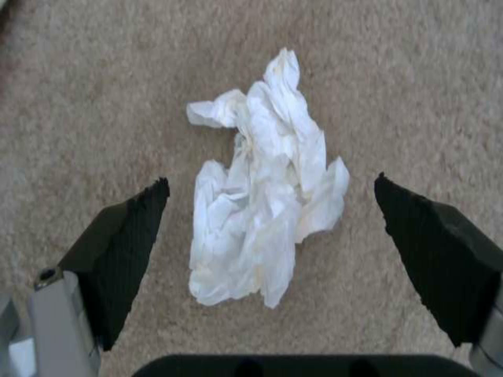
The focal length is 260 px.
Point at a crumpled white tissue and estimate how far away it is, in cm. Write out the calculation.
Location: (262, 209)
Endpoints: (196, 179), (349, 177)
Span in the image = sqrt((349 - 196)^2 + (179 - 177)^2) = 153 px
Physical span: about 7.4 cm
Distance = focal length * physical span / span in the image = 260 * 7.4 / 153 = 12.6 cm
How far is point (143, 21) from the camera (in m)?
0.143
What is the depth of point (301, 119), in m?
0.118
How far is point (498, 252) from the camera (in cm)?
7.3
